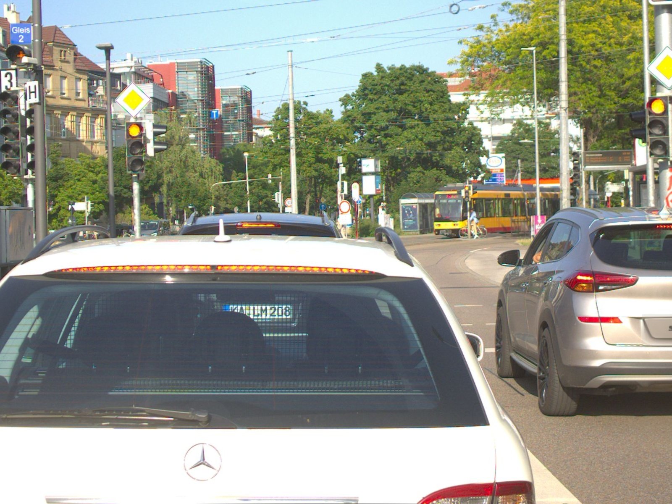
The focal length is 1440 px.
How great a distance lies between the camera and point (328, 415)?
11.1ft

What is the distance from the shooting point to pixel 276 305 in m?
3.67

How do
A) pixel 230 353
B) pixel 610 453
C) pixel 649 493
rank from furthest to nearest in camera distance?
pixel 610 453 → pixel 649 493 → pixel 230 353

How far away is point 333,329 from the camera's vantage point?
3.69 m

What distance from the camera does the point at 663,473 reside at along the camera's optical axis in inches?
353

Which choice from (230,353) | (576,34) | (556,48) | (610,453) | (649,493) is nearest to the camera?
(230,353)

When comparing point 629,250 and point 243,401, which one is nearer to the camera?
point 243,401

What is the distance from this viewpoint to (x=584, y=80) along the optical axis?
70886 millimetres

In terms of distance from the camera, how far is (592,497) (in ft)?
26.7

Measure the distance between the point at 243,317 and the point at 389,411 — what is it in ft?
1.54

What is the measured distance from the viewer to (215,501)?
10.8 feet

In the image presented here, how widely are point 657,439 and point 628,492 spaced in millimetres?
2082

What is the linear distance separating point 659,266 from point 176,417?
757cm

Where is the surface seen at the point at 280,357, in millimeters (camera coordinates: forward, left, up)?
(3527, 137, -256)

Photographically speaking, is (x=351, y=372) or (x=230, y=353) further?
(x=230, y=353)

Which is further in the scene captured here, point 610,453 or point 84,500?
point 610,453

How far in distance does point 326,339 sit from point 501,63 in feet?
223

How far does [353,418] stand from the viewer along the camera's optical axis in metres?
3.36

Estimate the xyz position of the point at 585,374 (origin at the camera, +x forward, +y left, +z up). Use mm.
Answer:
(10522, -1819, -890)

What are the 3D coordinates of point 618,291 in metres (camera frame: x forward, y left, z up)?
(10.52, -2.06, -0.28)

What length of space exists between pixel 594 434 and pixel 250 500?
292 inches

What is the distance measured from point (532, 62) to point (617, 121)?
6970 mm

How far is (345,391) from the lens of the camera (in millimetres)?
3649
